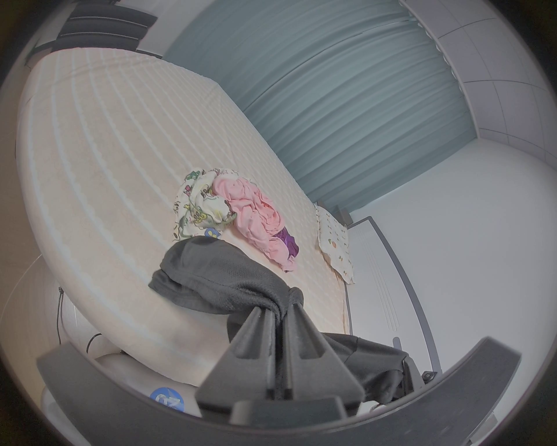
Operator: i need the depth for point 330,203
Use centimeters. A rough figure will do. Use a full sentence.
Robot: The camera's distance to point 330,203 comes out to 182 centimeters.
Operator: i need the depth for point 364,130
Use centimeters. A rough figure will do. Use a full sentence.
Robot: The camera's distance to point 364,130 comes out to 128 centimeters.
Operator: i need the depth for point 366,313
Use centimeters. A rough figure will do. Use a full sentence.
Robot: The camera's distance to point 366,313 comes out to 76 centimeters.
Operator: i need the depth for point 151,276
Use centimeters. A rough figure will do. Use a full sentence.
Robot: The camera's distance to point 151,276 comes out to 21 centimeters.
